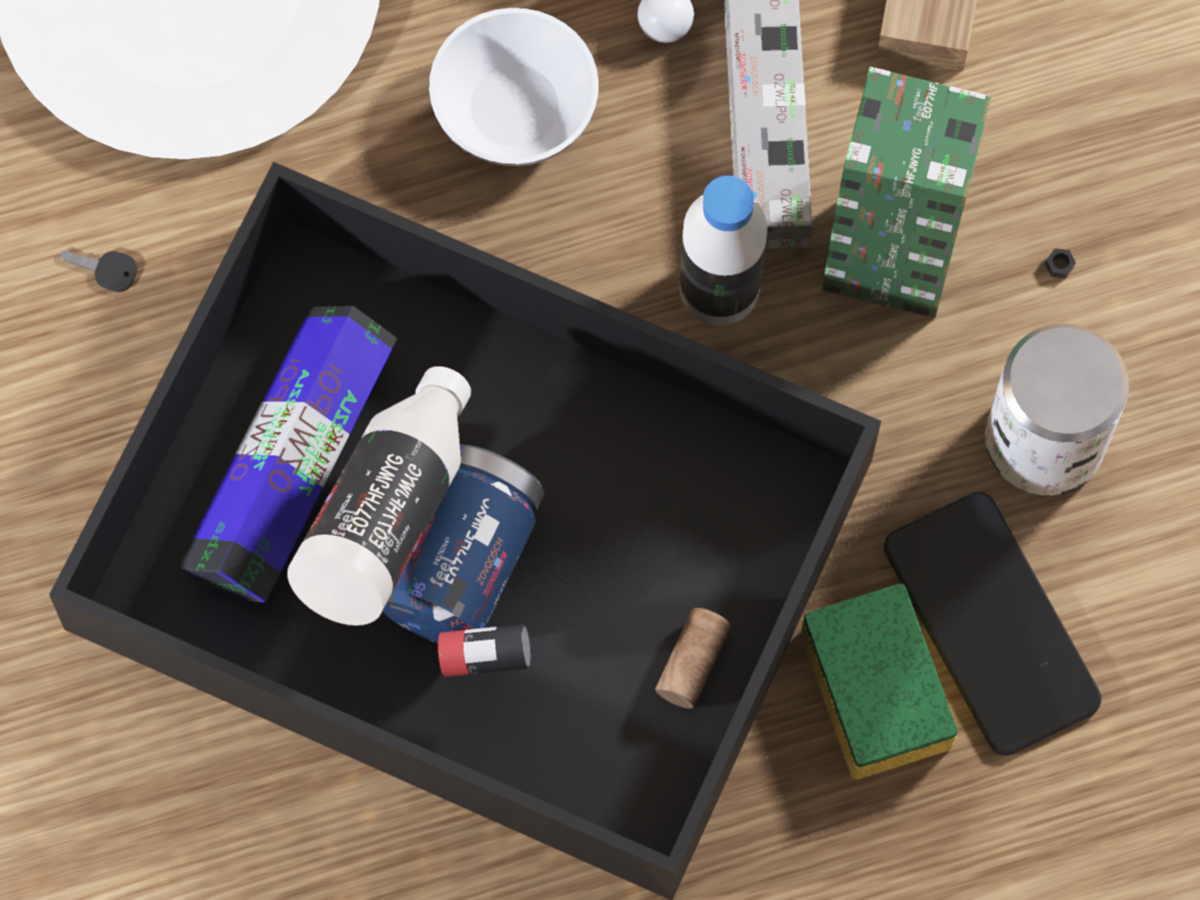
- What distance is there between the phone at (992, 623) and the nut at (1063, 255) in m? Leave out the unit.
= 0.24
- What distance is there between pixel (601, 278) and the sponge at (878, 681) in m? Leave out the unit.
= 0.32
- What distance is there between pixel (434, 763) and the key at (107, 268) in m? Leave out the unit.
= 0.40
